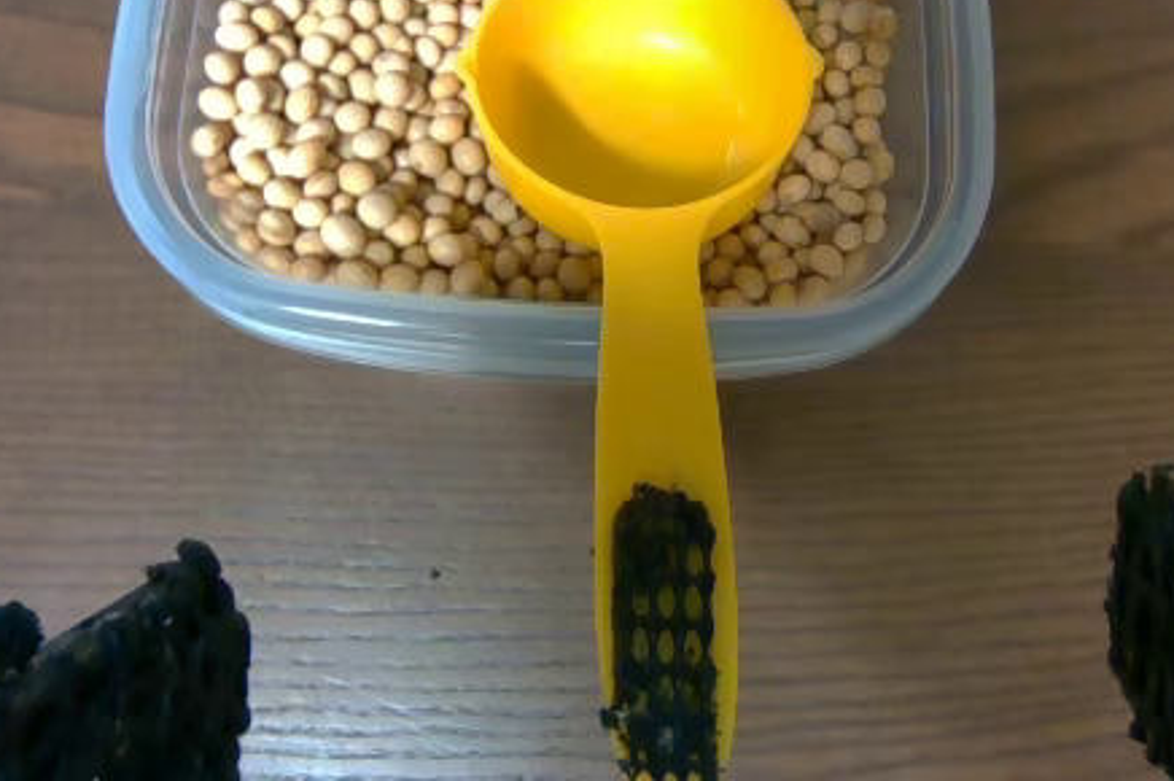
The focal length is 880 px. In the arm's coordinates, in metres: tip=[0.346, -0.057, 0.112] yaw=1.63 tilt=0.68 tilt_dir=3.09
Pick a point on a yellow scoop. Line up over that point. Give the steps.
Yellow scoop: at (650, 82)
Going straight down, the gripper lands at: (617, 582)
Error right in the picture ≈ 0.007 m
Error up in the picture ≈ 0.100 m
Picture right, in the arm's axes = (cos(yaw), sin(yaw)) = (cos(1.63), sin(1.63)) = (-0.059, 0.998)
Picture up, in the arm's axes = (-sin(yaw), cos(yaw)) = (-0.998, -0.059)
Move = error right · picture right + error up · picture up = 0.007 · (-0.059, 0.998) + 0.100 · (-0.998, -0.059) = (-0.100, 0.001) m
Target = tip + move = (0.346, -0.057) + (-0.100, 0.001) = (0.246, -0.056) m
Distance to move = √((-0.100)² + 0.001²) = 0.100 m
Lined up already (within 0.02 m)? 0.100 ≥ 0.02, so no
